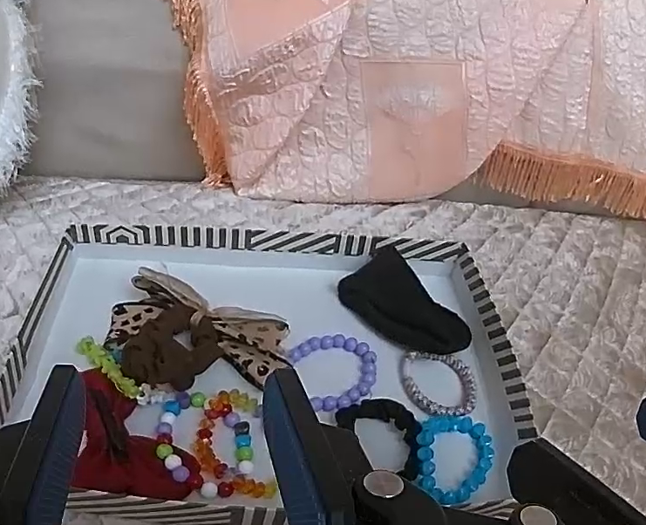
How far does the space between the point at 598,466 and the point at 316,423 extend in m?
0.333

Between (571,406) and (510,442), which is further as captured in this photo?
(571,406)

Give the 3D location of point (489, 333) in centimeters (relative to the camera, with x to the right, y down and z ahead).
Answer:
(12.7, 5.1, 38.8)

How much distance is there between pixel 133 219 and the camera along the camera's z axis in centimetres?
48.7

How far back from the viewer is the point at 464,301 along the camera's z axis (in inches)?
16.92

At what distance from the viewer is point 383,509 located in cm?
7.8

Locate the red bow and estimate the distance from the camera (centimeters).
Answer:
[120, 448], 27.6 centimeters

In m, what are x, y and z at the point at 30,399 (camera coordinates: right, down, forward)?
(-0.187, 0.093, 0.306)

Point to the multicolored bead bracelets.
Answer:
(221, 443)

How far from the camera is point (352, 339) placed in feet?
1.264

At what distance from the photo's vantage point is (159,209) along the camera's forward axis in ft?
1.659

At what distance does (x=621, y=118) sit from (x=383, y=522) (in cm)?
57.8

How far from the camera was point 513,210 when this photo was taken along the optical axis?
0.577m

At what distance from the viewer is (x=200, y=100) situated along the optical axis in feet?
1.520

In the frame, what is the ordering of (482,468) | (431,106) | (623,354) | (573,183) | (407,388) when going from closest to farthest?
(482,468), (407,388), (623,354), (431,106), (573,183)

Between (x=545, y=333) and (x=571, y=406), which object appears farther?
(x=545, y=333)

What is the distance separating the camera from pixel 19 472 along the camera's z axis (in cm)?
7.3

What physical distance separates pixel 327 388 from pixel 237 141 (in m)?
0.273

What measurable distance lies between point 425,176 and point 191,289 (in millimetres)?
273
